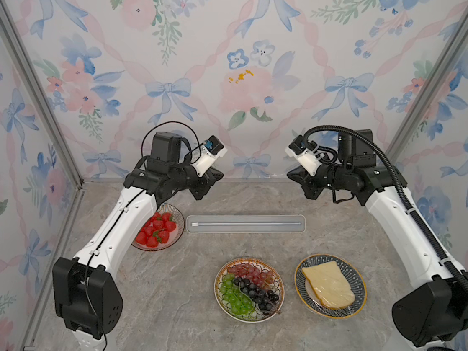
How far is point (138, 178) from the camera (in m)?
0.614
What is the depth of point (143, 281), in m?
0.966
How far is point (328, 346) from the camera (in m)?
0.846
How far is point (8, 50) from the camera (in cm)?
84.6
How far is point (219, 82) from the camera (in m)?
0.972
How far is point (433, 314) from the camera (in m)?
0.463
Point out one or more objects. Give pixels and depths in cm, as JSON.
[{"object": "blue yellow-rimmed plate", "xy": [328, 284], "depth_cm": 91.7}, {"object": "plate of grapes", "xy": [246, 290], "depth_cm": 89.6}, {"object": "bread slices", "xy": [333, 289], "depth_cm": 90.3}]
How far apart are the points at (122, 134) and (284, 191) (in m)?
0.636
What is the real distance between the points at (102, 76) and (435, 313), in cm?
99.1
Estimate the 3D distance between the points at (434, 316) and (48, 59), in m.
1.097
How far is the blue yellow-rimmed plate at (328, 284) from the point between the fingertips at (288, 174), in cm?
35.3
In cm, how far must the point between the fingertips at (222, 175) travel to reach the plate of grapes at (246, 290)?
33.7
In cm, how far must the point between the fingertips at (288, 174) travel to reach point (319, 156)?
13.4
